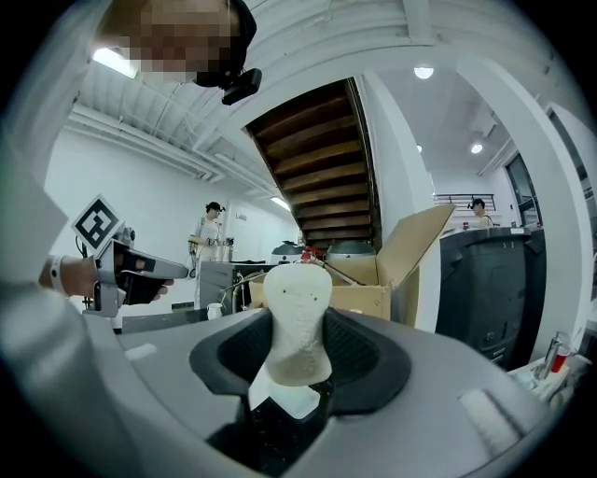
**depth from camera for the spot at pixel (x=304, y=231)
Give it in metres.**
2.66 meters.

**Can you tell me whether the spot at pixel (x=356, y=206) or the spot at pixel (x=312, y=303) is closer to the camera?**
The spot at pixel (x=312, y=303).

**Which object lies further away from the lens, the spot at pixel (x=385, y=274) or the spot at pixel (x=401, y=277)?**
The spot at pixel (x=385, y=274).

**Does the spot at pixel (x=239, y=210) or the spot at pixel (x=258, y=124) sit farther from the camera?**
The spot at pixel (x=239, y=210).

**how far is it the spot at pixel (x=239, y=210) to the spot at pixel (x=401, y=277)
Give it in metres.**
3.14 meters.

